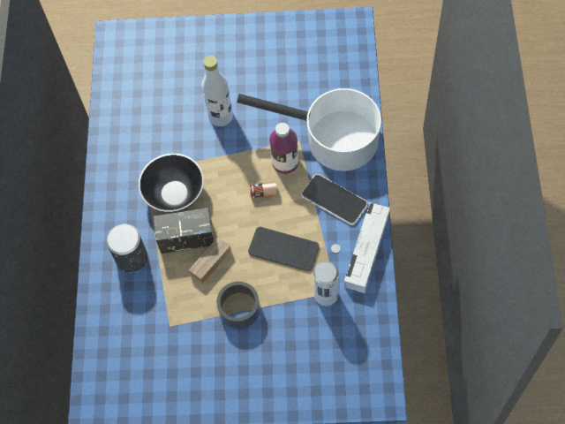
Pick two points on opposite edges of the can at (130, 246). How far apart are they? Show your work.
Physical size: about 7.0 cm
Opposite edges: (112, 255), (141, 241)
Apparent size = sqrt((141 - 112)^2 + (255 - 241)^2) = 32 px
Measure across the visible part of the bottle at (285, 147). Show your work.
Physical size: about 6.2 cm
Opposite edges: (270, 149), (297, 147)
Apparent size = sqrt((297 - 270)^2 + (149 - 147)^2) = 27 px
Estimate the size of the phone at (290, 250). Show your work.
Physical size: about 15.1 cm
Opposite edges: (252, 240), (315, 257)
Apparent size = sqrt((315 - 252)^2 + (257 - 240)^2) = 65 px
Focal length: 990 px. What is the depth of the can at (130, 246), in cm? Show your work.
Distance from the camera = focal length * physical size / apparent size = 990 * 7.0 / 32 = 216.6 cm
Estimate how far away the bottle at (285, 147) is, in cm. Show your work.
Distance from the camera = focal length * physical size / apparent size = 990 * 6.2 / 27 = 227.3 cm
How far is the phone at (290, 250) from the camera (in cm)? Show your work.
Distance from the camera = focal length * physical size / apparent size = 990 * 15.1 / 65 = 230.0 cm
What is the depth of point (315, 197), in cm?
229.0
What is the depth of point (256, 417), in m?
2.080
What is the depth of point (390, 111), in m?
3.138
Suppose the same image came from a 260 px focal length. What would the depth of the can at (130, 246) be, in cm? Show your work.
Distance from the camera = focal length * physical size / apparent size = 260 * 7.0 / 32 = 56.9 cm
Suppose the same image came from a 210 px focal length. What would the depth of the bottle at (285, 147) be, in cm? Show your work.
Distance from the camera = focal length * physical size / apparent size = 210 * 6.2 / 27 = 48.2 cm
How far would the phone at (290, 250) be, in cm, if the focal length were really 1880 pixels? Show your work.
Distance from the camera = focal length * physical size / apparent size = 1880 * 15.1 / 65 = 436.7 cm
